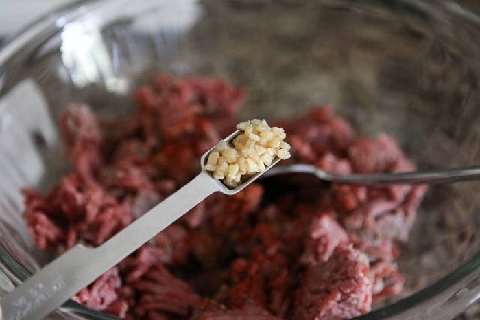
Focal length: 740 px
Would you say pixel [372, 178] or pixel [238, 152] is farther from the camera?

pixel [372, 178]

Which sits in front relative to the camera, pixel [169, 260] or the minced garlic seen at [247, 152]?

the minced garlic seen at [247, 152]

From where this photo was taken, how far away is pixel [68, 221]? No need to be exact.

13 in

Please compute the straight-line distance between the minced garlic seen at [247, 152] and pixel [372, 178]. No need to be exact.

4 in

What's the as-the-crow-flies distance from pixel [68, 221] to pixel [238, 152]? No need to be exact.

4 in

